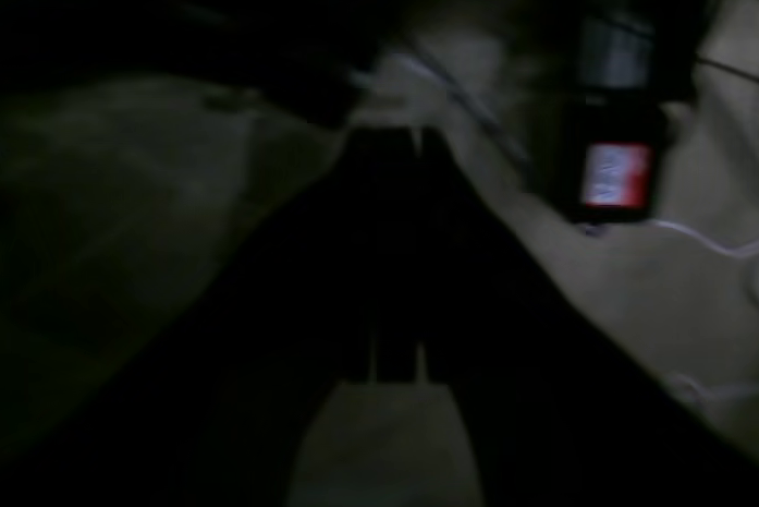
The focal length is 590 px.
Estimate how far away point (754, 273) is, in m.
0.788
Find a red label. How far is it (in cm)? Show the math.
Position in the image: (614, 174)
Opposite edges: (584, 173), (648, 177)
Apparent size = √((648 − 584)² + (177 − 173)²) = 64 px
Real size ≈ 6.4 cm
Depth = focal length × real size / apparent size = 590 × 6.4 / 64 = 59.0 cm
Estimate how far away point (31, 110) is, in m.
0.662
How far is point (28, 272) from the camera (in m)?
0.777
